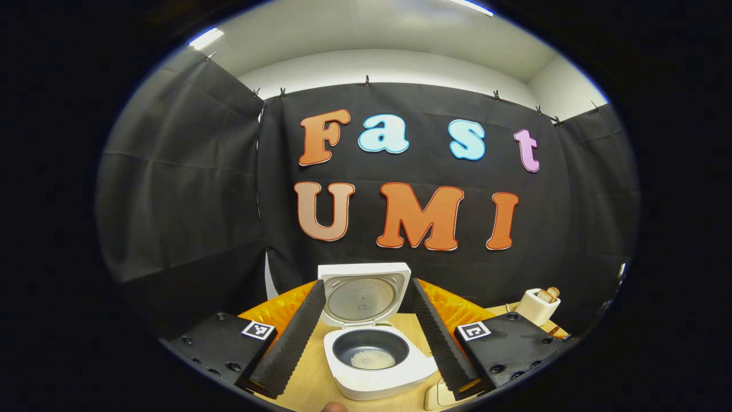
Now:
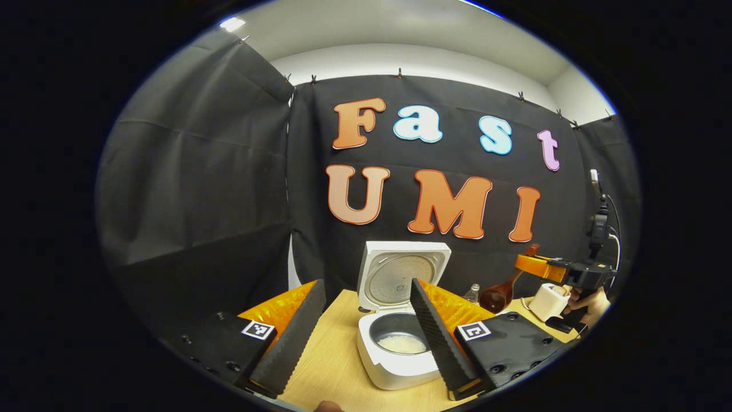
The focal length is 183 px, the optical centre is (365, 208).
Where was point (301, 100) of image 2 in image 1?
[270, 115]
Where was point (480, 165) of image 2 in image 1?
[450, 173]
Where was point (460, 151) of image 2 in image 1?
[428, 160]
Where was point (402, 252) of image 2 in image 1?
[354, 275]
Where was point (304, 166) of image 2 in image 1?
[274, 183]
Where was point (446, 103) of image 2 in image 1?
[414, 109]
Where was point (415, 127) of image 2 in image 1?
[380, 138]
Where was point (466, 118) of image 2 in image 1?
[435, 124]
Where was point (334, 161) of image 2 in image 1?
[301, 178]
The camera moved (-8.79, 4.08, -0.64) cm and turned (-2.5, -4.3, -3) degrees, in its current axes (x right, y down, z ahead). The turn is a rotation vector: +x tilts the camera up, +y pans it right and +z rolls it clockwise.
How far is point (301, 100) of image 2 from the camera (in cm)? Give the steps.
In image 1: (270, 115)
Lens distortion: too large to triangulate
Depth ≈ 88.4 cm
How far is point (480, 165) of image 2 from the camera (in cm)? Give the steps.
In image 1: (450, 173)
Lens distortion: too large to triangulate
Depth ≈ 69.4 cm
